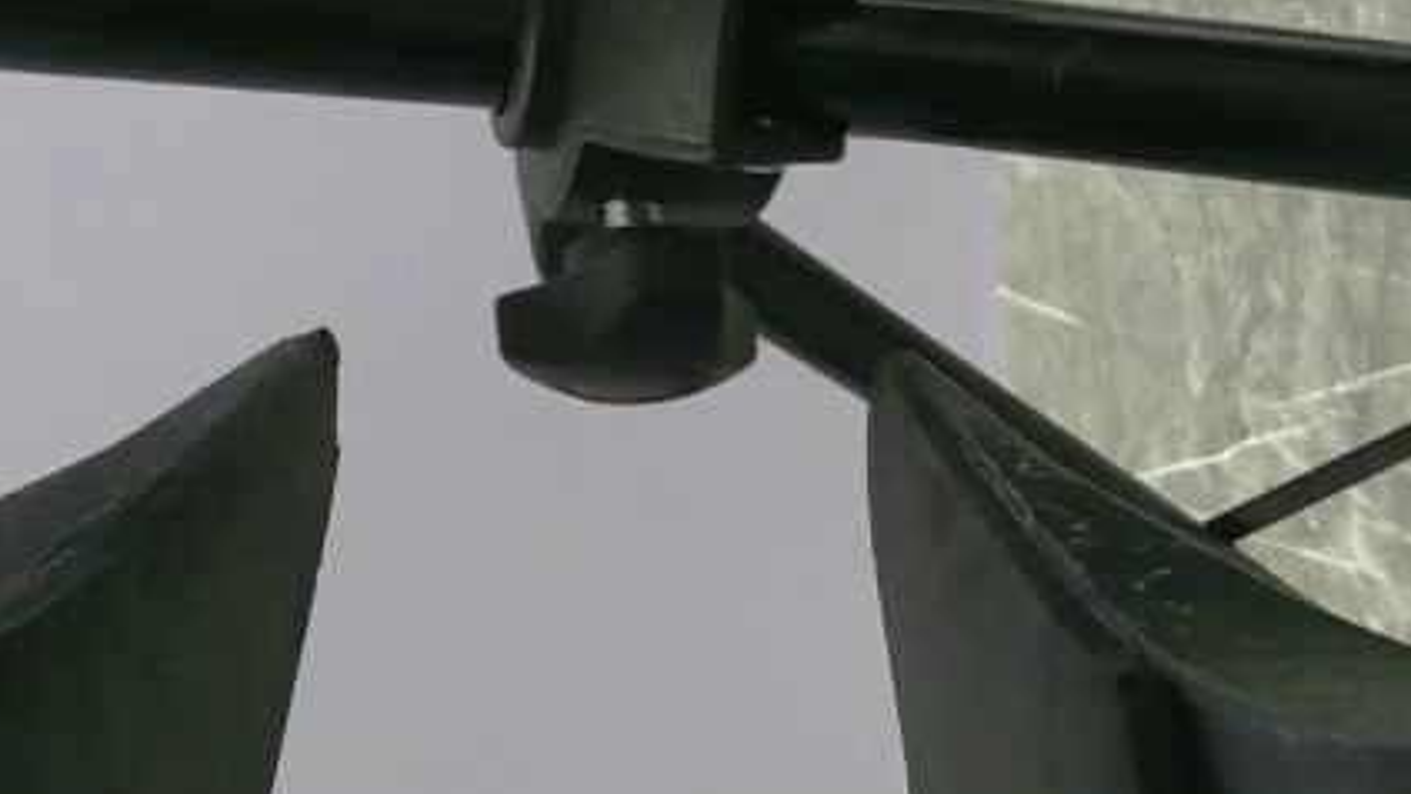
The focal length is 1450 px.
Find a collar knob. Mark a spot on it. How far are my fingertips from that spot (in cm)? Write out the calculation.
Where the fingertips would meet: at (601, 378), depth ≈ 14.9 cm
Collar knob: at (628, 321), depth ≈ 14.6 cm
Ahead = object depth - fingertip depth = 14.6 - 14.9 = -0.3 cm
Right of the fingertips ≈ 0.3 cm
Down from the fingertips ≈ -0.6 cm
Straight-line distance = √(ahead² + right² + down²) = √((-0.3)² + 0.3² + (-0.6)²) = 0.7 cm
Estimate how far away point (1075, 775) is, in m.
0.079
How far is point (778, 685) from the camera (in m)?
0.576
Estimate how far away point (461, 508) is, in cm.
55.3
